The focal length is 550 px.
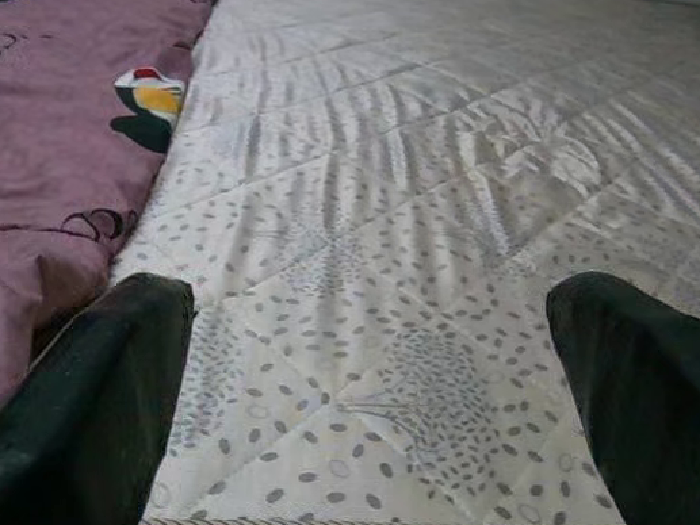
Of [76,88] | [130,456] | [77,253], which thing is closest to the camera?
[130,456]

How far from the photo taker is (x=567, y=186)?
1.752 feet

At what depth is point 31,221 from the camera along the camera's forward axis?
0.31 meters

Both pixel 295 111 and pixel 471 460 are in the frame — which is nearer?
pixel 471 460

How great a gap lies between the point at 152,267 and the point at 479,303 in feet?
0.71

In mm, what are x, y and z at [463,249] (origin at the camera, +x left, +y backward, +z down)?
(-87, -423, -10)

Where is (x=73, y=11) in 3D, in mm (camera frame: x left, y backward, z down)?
(305, -594, -277)

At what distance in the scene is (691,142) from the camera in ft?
2.23

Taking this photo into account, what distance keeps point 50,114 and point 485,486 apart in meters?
0.40

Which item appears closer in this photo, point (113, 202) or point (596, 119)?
point (113, 202)

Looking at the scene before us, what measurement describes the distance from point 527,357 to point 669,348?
0.942 feet

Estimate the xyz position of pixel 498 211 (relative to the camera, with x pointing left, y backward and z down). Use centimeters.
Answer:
(-12.7, -47.4, -4.4)

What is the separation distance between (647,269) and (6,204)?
0.46m

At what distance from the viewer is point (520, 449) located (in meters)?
0.29

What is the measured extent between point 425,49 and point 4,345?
0.68 m

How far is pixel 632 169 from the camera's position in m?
0.59

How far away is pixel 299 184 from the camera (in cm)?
45.4

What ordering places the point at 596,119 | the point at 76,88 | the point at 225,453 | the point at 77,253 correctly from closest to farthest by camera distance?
the point at 225,453
the point at 77,253
the point at 76,88
the point at 596,119

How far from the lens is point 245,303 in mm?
338

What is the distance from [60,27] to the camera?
0.56 meters

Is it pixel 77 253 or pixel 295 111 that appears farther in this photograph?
pixel 295 111

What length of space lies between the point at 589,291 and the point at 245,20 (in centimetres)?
74.7

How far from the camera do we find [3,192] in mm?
332
